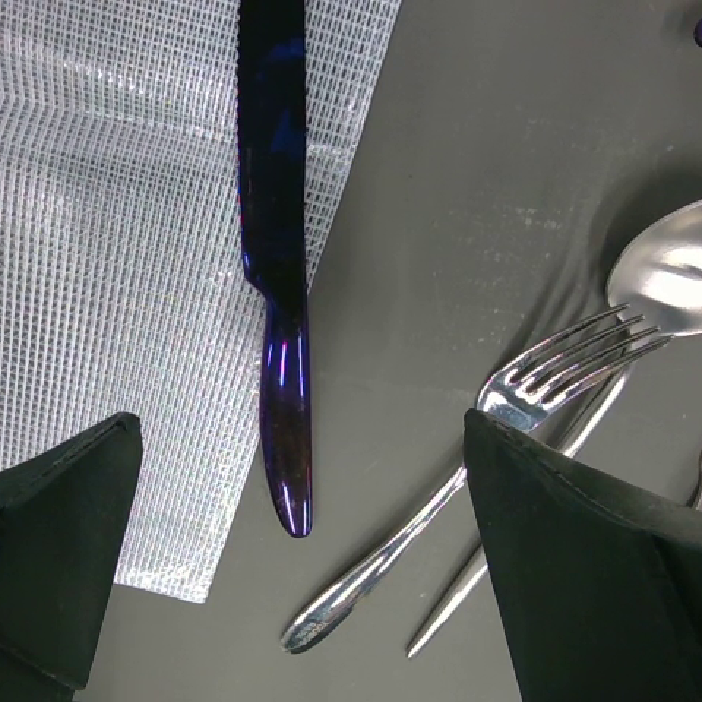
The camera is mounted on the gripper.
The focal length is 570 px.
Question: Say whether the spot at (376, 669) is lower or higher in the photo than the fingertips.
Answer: Lower.

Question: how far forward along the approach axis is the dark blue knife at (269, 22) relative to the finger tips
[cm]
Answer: 7.8

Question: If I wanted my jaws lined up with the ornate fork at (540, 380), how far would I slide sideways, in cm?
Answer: 8.1 to the right

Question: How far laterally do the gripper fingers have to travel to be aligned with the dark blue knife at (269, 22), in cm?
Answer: 0.8 to the left

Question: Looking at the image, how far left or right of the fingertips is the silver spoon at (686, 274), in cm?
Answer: 10.8 to the right

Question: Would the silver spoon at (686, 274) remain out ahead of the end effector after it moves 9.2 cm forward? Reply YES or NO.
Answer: NO.

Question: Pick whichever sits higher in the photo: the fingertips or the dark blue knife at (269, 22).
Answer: The dark blue knife at (269, 22).

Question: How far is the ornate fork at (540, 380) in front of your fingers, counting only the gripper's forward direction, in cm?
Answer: 3.5

